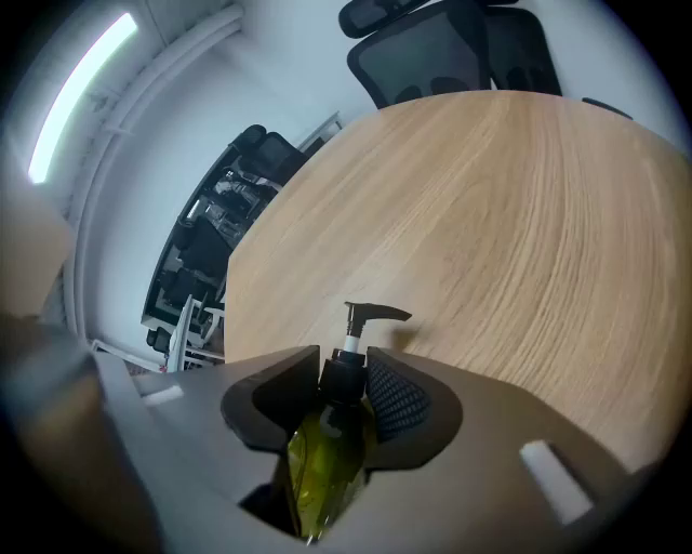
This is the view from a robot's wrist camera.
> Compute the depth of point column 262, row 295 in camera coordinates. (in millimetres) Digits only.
244
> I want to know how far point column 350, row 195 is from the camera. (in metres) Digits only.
0.216
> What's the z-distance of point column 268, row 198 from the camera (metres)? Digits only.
1.275
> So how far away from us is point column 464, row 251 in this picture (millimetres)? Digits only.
98
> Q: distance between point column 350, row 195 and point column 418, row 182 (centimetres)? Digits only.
9.8
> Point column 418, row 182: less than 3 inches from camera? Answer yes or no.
No.
